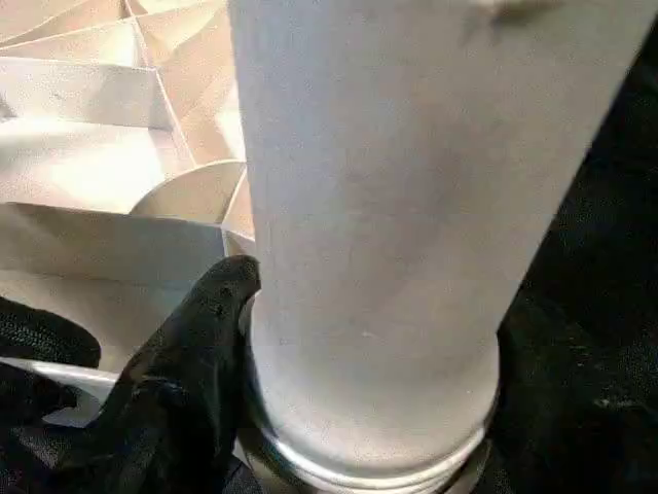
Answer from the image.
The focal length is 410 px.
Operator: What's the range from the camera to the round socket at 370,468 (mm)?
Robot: 75 millimeters.
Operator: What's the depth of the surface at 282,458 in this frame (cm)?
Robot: 8.0 centimeters.
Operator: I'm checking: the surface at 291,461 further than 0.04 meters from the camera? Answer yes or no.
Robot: Yes.
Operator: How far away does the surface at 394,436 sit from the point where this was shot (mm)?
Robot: 74 millimeters.
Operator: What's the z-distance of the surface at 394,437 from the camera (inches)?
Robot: 2.9 inches.
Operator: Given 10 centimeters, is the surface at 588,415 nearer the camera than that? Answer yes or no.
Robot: Yes.
